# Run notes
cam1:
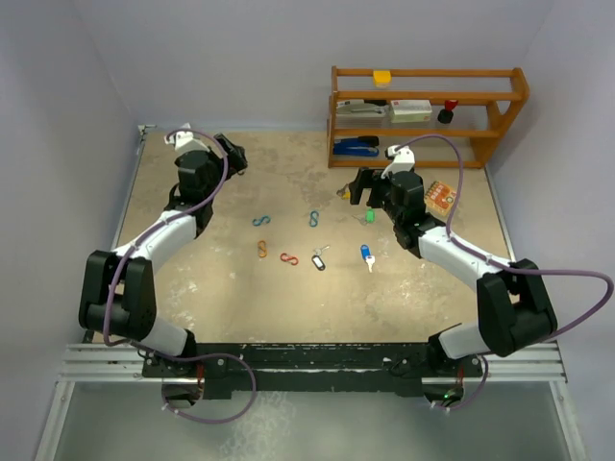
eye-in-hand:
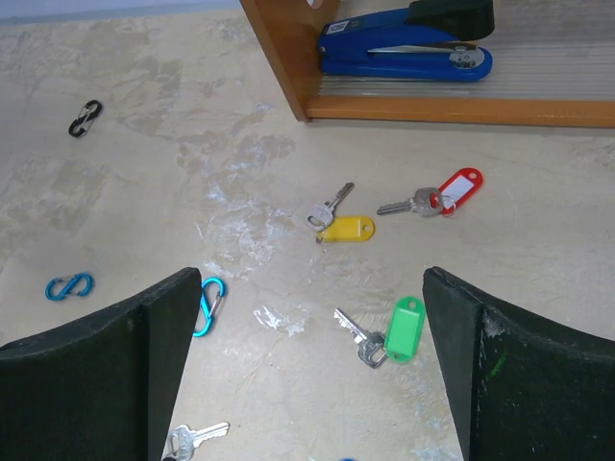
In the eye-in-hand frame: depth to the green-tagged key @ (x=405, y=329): 278 millimeters.
